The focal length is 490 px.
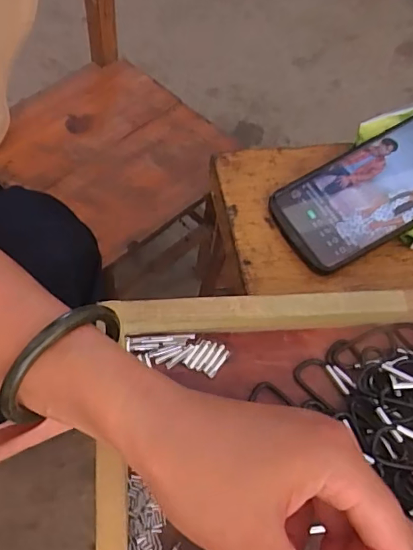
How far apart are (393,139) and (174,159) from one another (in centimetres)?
32.8

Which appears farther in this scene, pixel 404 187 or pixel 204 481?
pixel 404 187

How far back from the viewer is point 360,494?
0.640ft

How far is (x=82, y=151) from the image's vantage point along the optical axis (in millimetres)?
656

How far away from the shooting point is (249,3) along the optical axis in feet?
4.32

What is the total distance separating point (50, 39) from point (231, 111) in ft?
1.65

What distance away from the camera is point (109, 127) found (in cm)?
67.7

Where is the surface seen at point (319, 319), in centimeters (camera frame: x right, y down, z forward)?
(7.2, 2.9, 33.0)

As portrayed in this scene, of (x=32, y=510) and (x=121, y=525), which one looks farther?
(x=32, y=510)

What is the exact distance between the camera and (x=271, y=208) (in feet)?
1.31

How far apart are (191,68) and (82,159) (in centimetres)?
64.1

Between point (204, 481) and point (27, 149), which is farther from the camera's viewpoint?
point (27, 149)

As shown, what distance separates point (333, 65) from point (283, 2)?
226mm

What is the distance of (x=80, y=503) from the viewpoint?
2.383ft

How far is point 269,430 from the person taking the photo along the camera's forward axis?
0.20m

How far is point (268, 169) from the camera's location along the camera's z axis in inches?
16.62

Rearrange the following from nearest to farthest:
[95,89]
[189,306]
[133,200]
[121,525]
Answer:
[121,525]
[189,306]
[133,200]
[95,89]

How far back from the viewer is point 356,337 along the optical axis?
34.1cm

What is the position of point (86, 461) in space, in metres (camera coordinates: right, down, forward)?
(-0.187, 0.289, 0.750)

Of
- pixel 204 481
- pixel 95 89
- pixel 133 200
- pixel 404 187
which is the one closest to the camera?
pixel 204 481

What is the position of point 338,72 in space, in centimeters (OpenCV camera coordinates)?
(34.2, -53.4, 133.8)

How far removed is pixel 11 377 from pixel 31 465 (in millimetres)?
606

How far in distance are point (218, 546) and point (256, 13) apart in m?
1.39
